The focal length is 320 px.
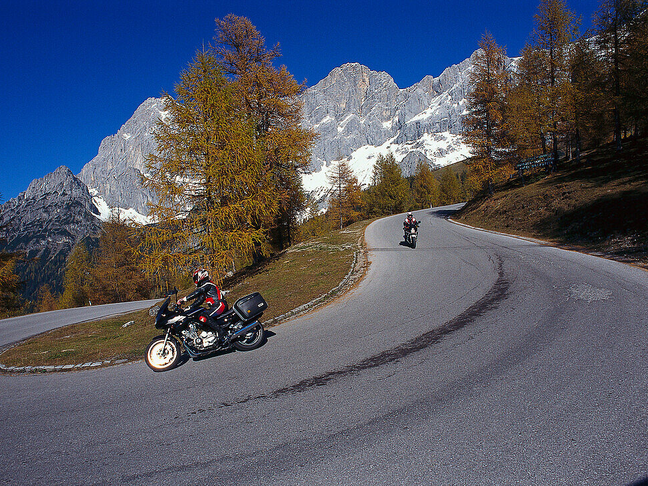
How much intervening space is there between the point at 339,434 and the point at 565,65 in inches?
1302

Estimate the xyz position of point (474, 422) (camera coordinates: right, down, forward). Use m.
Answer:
(1.57, 1.89, 3.48)

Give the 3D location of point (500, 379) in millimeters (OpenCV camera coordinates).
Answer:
(2311, 1792, 4355)

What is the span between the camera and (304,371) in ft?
17.1

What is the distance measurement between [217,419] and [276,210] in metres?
12.4

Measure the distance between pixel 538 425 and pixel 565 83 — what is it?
29.6 m

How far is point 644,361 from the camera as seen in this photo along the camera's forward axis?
4.50m

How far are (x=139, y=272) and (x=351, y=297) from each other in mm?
31080

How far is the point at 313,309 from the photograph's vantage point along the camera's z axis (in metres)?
9.05

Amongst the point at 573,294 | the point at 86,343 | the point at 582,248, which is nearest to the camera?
the point at 573,294

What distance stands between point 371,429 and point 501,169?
27871 mm

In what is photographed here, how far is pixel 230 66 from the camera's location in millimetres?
18491

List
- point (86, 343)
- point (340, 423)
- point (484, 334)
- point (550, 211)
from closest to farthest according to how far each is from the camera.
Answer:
1. point (340, 423)
2. point (484, 334)
3. point (86, 343)
4. point (550, 211)

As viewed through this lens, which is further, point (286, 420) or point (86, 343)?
point (86, 343)

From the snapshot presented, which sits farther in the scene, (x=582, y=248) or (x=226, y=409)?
(x=582, y=248)

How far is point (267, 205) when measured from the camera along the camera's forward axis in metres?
15.0

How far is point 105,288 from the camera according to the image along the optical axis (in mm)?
33367

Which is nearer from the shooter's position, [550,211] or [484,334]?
[484,334]

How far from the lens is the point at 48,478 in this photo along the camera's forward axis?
10.4ft

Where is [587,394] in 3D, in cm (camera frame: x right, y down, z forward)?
(300, 173, 384)

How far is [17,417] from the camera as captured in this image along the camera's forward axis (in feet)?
15.2

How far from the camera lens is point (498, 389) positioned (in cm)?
409

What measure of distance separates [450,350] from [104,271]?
117 ft
